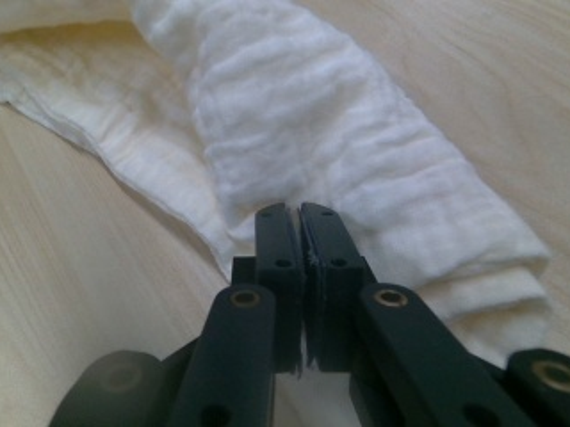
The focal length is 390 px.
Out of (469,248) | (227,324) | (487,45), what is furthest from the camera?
(487,45)

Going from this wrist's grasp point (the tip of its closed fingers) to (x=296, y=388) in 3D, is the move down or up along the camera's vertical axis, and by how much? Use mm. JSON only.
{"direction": "down", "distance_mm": 39}

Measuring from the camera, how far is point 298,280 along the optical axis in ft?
0.249

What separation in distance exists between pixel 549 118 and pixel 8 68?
8.57 inches

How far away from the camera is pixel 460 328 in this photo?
8.5 centimetres

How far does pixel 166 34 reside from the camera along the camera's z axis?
0.142m

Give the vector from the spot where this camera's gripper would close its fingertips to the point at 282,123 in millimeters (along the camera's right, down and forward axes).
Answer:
(-2, -33, 1)

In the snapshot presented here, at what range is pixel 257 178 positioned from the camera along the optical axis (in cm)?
10.8

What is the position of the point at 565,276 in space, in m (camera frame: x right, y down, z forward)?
(0.071, 0.016, 0.102)

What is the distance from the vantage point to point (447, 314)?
0.280 feet

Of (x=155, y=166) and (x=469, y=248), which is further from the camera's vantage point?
(x=155, y=166)

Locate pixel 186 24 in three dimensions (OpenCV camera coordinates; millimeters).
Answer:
(-36, -70, 139)

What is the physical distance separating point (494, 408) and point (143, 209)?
112mm

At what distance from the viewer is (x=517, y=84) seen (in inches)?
5.11

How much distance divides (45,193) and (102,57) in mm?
65

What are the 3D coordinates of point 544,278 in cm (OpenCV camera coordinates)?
(5.9, 1.5, 9.2)

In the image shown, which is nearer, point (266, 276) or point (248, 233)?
point (266, 276)

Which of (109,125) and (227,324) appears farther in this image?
(109,125)

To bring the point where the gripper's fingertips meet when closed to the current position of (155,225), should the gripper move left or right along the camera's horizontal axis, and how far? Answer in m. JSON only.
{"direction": "left", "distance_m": 0.045}

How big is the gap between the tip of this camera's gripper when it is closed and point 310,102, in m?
0.040

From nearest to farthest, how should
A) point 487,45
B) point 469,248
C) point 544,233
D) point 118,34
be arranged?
1. point 469,248
2. point 544,233
3. point 487,45
4. point 118,34

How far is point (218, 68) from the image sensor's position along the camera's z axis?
0.127 metres

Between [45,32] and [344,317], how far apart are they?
18.8cm

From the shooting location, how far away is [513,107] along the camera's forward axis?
0.126 metres

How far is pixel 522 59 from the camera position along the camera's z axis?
13.4cm

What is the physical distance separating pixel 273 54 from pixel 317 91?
2.1cm

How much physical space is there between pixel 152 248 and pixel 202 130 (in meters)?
0.042
